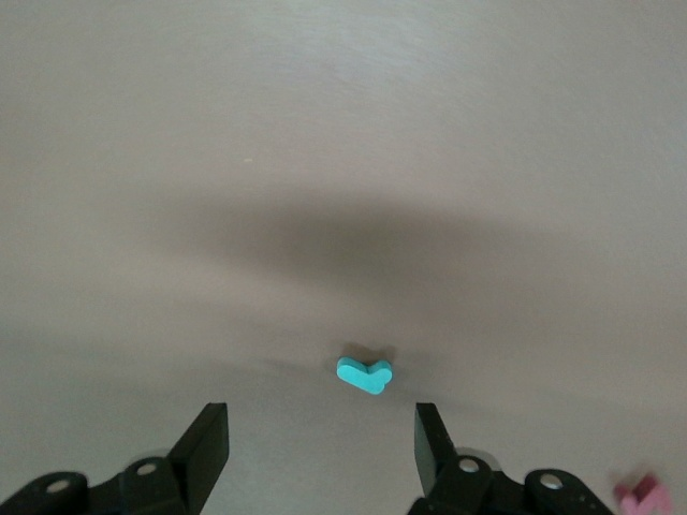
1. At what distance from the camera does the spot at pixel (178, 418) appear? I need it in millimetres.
about 223mm
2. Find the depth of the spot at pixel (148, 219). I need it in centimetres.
about 18.9cm
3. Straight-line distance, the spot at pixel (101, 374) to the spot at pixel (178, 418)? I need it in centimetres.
about 4.6cm
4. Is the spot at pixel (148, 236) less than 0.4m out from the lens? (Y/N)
Y
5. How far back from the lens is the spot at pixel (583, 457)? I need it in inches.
about 8.9in
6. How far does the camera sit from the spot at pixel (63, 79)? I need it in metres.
about 0.172m
